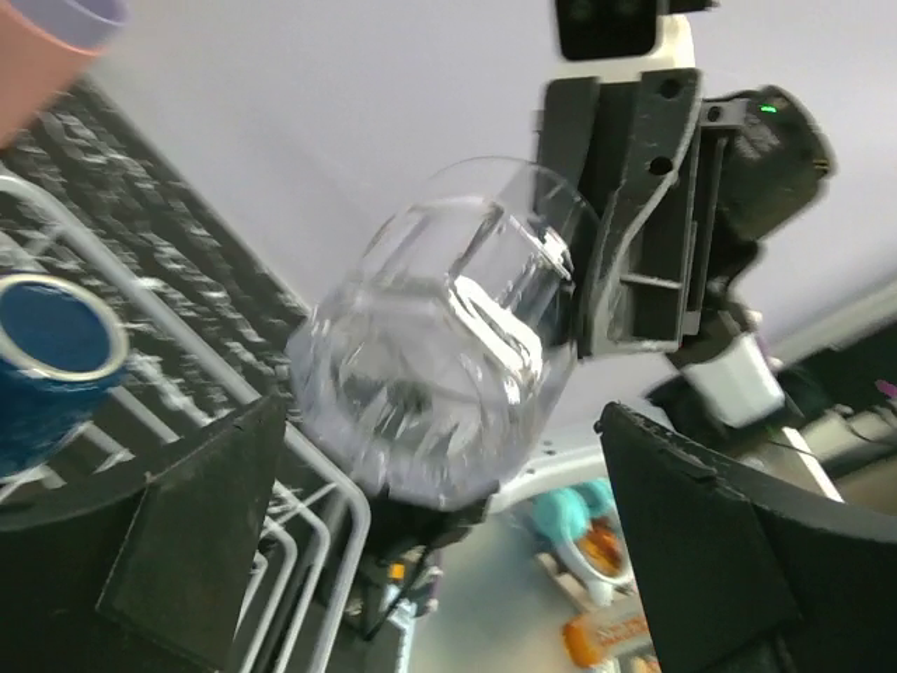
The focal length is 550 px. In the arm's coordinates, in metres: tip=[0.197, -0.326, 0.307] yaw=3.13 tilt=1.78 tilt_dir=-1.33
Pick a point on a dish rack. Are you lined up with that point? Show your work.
Dish rack: pixel (282, 564)
Where the gripper would land if lowered straight down: (443, 412)
Gap right in the image ≈ 0.138 m (measured in the arm's xy plane; from this camera angle, the point appears left of the landing spot)
Gap up in the image ≈ 0.174 m (measured in the arm's xy plane; from this camera angle, the point appears below the landing spot)
Image right, in the arm's axes = (cos(yaw), sin(yaw)) = (cos(3.13), sin(3.13)) = (-1.000, 0.012)
Image up, in the arm's axes = (-sin(yaw), cos(yaw)) = (-0.012, -1.000)
Move = gap right · image right + gap up · image up = 0.138 · (-1.000, 0.012) + 0.174 · (-0.012, -1.000) = (-0.140, -0.172) m
Target = tip + move = (0.197, -0.326) + (-0.140, -0.172) = (0.057, -0.498) m
Distance to move = √((-0.140)² + (-0.172)²) = 0.222 m
Lined up (within 0.02 m)? 0.222 ≥ 0.02, so no
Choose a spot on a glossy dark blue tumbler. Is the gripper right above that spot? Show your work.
Glossy dark blue tumbler: pixel (63, 340)
Where the gripper would land if lowered straight down: (443, 412)
Gap right in the image ≈ -0.091 m
Gap up in the image ≈ 0.130 m
Image right, in the arm's axes = (cos(yaw), sin(yaw)) = (cos(3.13), sin(3.13)) = (-1.000, 0.012)
Image up, in the arm's axes = (-sin(yaw), cos(yaw)) = (-0.012, -1.000)
Move = gap right · image right + gap up · image up = -0.091 · (-1.000, 0.012) + 0.130 · (-0.012, -1.000) = (0.089, -0.131) m
Target = tip + move = (0.197, -0.326) + (0.089, -0.131) = (0.286, -0.457) m
Distance to move = √(0.089² + (-0.131)²) = 0.158 m
Lined up (within 0.02 m)? 0.158 ≥ 0.02, so no
